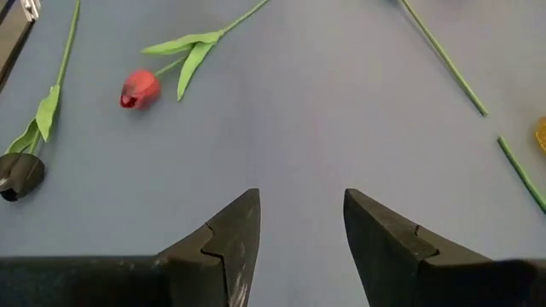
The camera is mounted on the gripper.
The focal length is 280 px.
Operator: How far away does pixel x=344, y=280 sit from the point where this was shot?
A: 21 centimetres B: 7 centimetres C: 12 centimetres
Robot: A
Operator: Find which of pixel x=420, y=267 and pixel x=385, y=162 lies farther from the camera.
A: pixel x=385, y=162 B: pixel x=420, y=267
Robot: A
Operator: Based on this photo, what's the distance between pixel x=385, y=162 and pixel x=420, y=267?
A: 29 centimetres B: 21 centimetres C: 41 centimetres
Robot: B
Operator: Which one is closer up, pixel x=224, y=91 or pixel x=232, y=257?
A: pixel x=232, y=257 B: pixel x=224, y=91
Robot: A
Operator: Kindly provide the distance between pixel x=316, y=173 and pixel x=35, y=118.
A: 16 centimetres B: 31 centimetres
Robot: B
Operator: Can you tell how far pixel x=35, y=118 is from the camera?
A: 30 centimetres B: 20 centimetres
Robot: A
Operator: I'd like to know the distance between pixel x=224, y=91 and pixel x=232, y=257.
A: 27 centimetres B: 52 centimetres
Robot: A
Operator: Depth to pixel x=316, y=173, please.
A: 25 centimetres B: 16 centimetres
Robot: A
